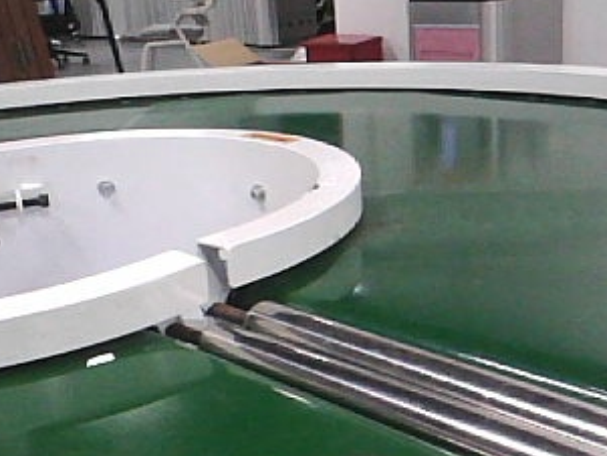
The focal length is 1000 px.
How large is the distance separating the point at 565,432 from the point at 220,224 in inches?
26.34

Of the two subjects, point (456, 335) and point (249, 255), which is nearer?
point (456, 335)

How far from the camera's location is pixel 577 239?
800mm

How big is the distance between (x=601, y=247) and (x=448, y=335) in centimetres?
20.4

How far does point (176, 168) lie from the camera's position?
1140 mm

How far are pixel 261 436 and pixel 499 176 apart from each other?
56.0 centimetres

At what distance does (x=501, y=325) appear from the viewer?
0.65 meters

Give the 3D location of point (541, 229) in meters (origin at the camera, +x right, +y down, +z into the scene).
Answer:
(0.199, 0.001, 0.831)

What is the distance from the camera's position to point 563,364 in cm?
58.2

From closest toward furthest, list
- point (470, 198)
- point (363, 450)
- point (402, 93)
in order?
point (363, 450), point (470, 198), point (402, 93)

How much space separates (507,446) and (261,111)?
3.529 ft

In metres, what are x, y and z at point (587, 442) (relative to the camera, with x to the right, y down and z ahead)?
(0.141, 0.107, 0.488)

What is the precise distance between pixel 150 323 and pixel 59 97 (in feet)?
3.63

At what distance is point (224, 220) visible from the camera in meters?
1.12

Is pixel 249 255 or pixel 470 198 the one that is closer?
pixel 249 255

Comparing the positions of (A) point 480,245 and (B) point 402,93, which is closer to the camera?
(A) point 480,245

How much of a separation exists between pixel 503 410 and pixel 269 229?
27.6 cm

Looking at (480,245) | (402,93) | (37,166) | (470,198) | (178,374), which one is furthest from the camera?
(402,93)

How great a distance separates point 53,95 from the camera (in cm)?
169.0

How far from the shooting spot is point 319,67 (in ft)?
5.46

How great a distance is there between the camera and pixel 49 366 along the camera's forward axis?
629mm

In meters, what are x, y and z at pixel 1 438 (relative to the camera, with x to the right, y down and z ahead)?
(-0.165, 0.115, 0.543)

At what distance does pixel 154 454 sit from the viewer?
515 millimetres
